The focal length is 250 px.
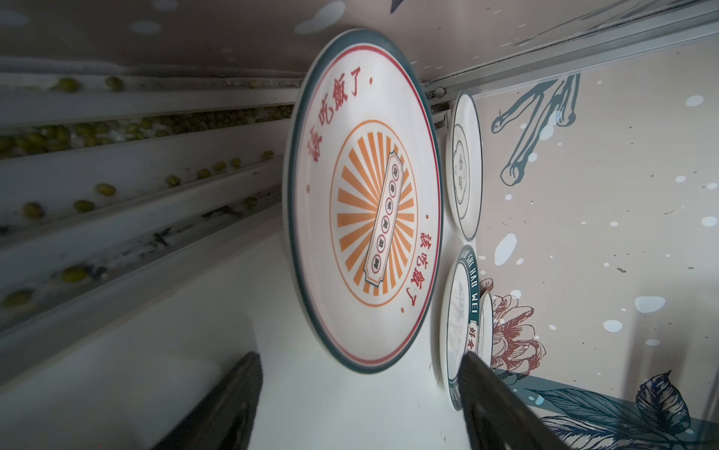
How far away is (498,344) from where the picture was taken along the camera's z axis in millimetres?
539

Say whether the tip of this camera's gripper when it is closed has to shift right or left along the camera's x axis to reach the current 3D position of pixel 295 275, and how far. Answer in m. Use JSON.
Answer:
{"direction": "left", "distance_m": 0.021}

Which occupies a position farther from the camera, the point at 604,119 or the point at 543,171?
the point at 543,171

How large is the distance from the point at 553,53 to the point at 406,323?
0.36m

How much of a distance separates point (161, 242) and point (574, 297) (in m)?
0.58

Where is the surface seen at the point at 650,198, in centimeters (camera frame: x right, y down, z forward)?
(39.6, -2.7, 34.1)

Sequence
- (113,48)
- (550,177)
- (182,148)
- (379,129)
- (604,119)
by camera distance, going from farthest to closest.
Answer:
(550,177) → (604,119) → (379,129) → (182,148) → (113,48)

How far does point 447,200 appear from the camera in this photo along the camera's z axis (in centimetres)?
30.0

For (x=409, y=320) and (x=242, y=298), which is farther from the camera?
(x=409, y=320)

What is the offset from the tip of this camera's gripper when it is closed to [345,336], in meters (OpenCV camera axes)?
(-0.005, 0.002, 0.028)

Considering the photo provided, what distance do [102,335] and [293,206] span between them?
58 mm

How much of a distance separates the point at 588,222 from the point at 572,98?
0.571 feet

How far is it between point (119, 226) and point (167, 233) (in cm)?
1.8

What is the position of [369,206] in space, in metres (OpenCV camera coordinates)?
(0.007, -0.008, 0.153)

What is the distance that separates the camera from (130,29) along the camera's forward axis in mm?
80

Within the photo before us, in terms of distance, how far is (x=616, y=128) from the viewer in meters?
0.33

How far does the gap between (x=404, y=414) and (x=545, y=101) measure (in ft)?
1.34

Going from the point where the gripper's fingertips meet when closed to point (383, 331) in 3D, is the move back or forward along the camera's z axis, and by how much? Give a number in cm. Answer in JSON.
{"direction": "forward", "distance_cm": 6.4}

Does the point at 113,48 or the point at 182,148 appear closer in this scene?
the point at 113,48

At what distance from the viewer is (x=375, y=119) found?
0.16m

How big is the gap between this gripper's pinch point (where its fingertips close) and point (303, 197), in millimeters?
63

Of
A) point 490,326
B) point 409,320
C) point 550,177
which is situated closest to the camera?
point 409,320

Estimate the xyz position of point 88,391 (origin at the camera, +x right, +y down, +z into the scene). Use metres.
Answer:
(-0.065, 0.039, 0.061)

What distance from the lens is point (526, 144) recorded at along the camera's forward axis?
1.267ft

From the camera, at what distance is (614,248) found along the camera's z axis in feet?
1.25

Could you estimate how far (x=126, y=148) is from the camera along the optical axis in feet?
0.33

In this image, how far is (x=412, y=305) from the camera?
0.633 ft
